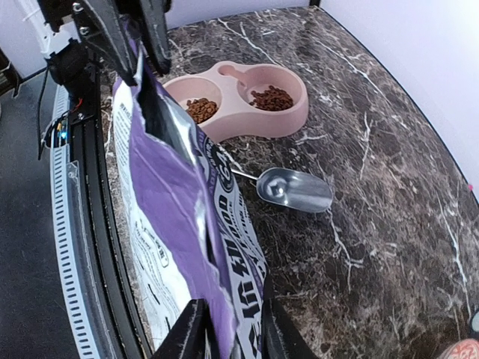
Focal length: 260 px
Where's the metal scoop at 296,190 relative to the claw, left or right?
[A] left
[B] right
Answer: B
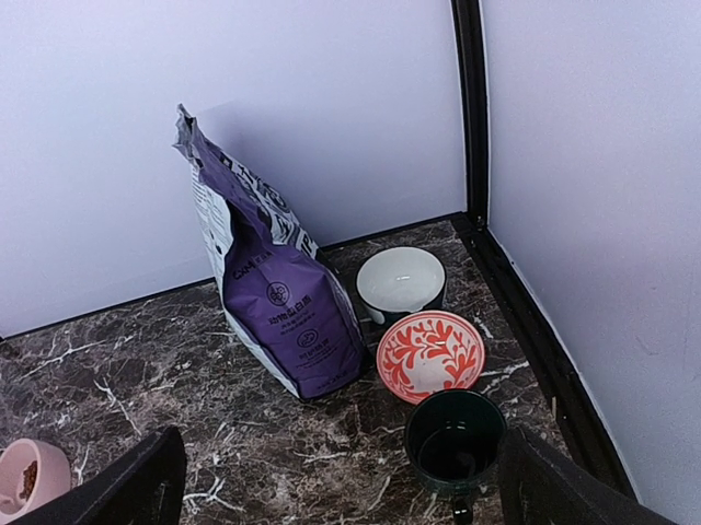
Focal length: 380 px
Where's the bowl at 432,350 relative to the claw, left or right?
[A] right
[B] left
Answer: A
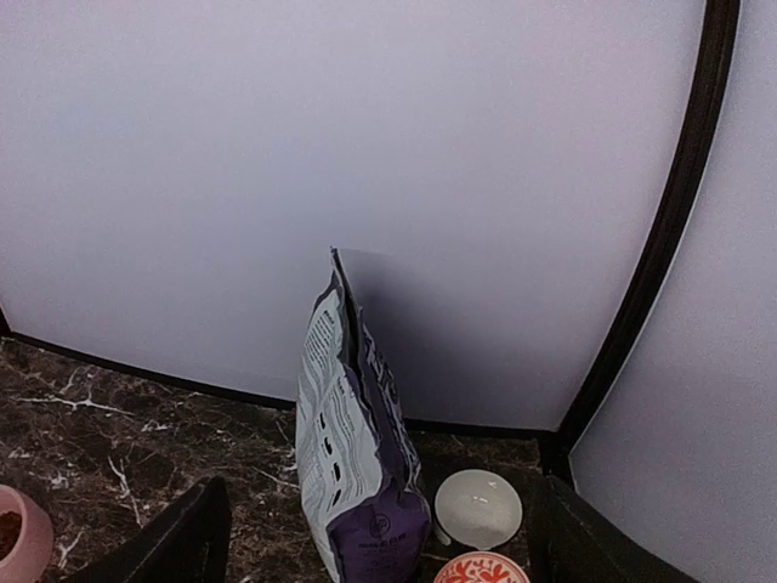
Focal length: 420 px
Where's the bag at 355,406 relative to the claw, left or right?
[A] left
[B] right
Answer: A
